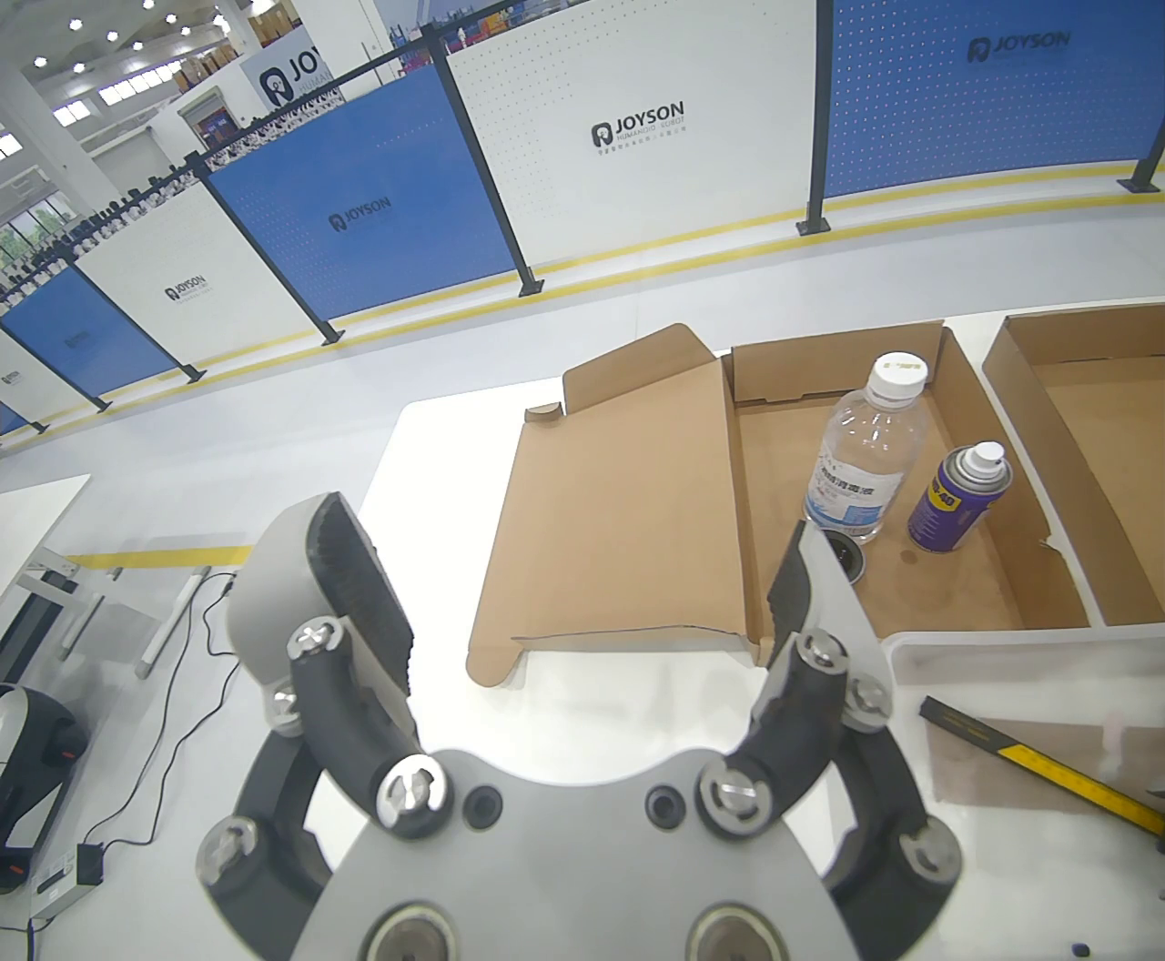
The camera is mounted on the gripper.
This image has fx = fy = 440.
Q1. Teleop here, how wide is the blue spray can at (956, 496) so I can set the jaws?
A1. 4.4 centimetres.

